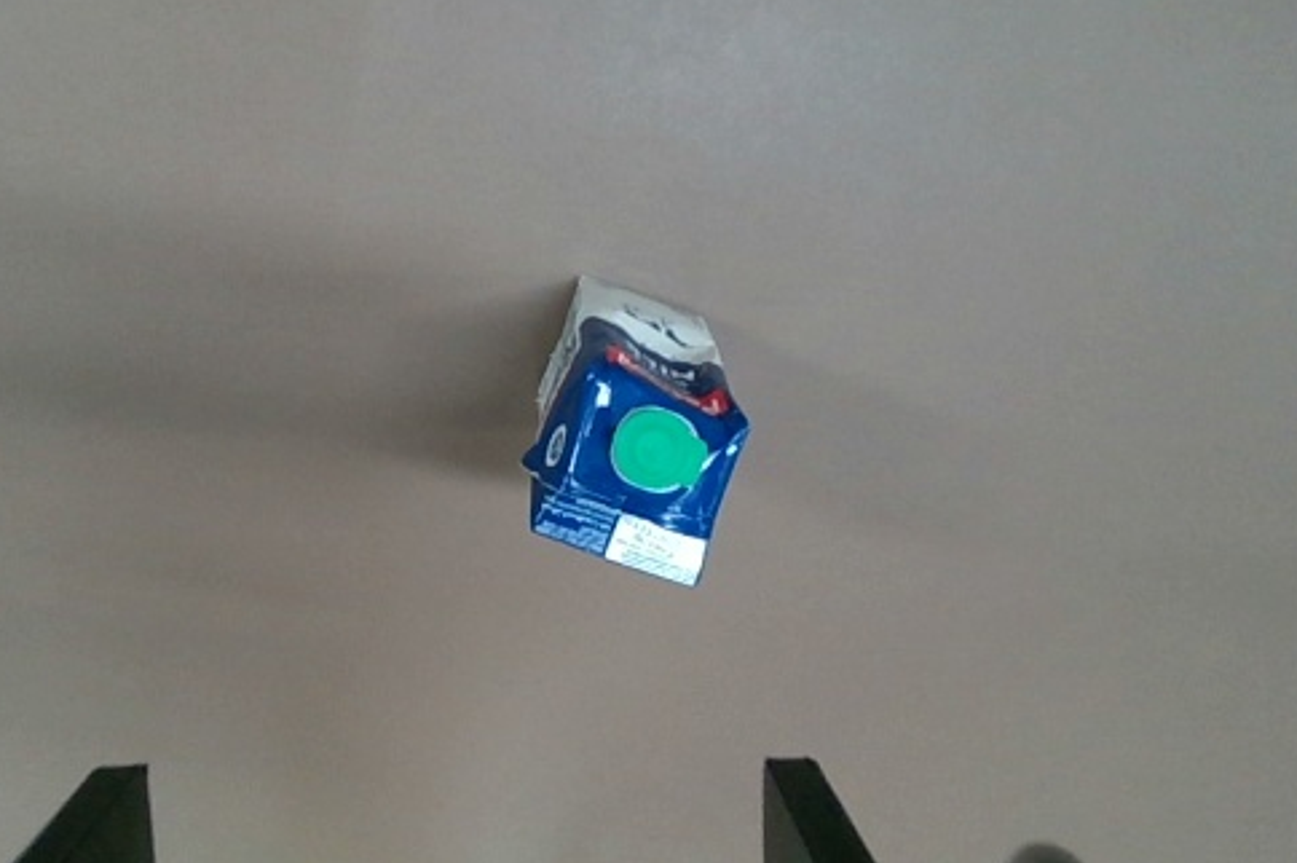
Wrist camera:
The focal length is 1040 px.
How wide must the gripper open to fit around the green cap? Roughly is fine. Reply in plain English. The green cap has a width of 4 centimetres.
